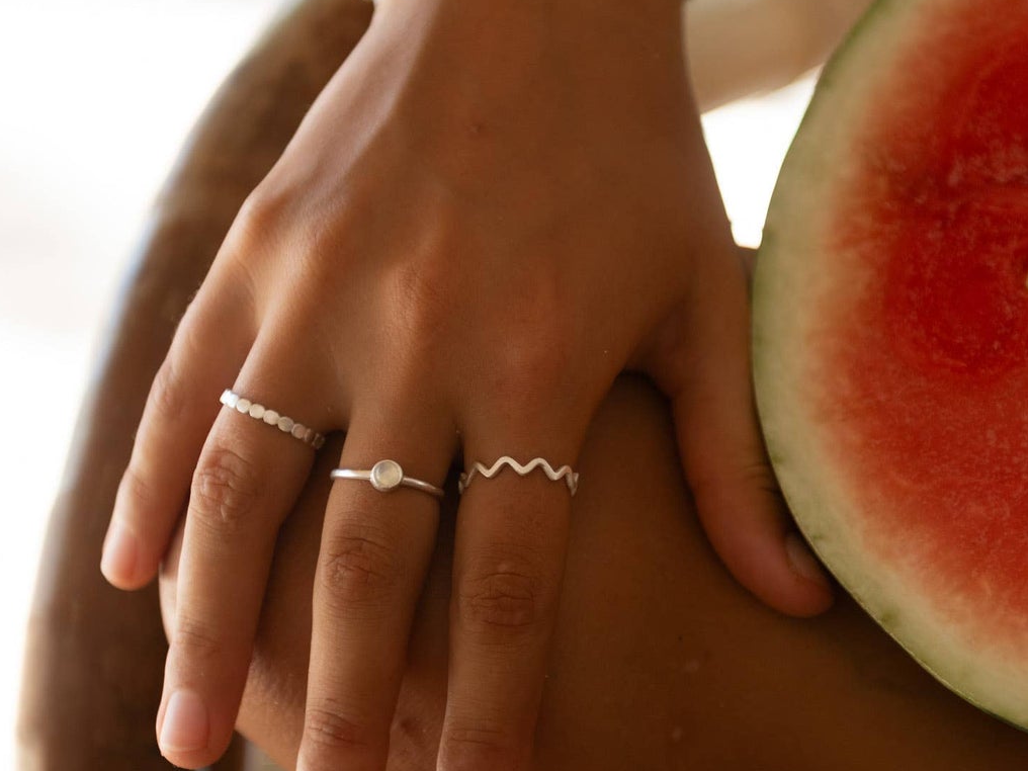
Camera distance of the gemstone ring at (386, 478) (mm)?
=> 355 mm
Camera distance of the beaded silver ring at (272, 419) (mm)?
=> 367 mm
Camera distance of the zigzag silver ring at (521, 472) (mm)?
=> 357 mm
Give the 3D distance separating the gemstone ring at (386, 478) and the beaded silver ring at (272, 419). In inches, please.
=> 1.0 in
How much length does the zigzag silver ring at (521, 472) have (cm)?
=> 1.9 cm
